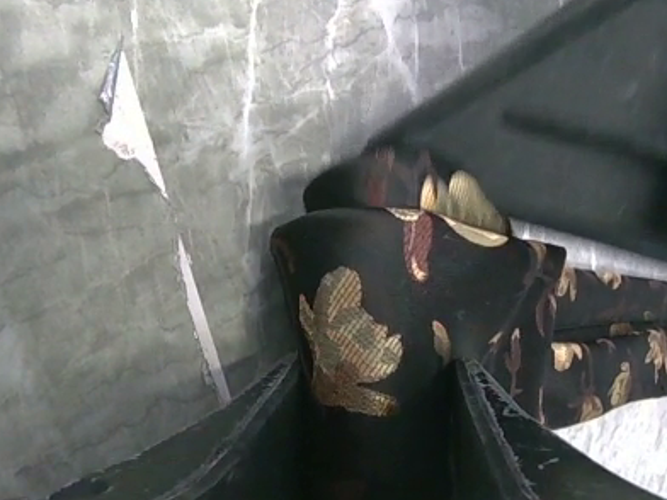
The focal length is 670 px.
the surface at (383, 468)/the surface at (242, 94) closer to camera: the surface at (383, 468)
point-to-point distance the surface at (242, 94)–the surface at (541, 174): 3 in
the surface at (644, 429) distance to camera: 12 in
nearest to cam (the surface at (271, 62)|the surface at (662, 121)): the surface at (662, 121)
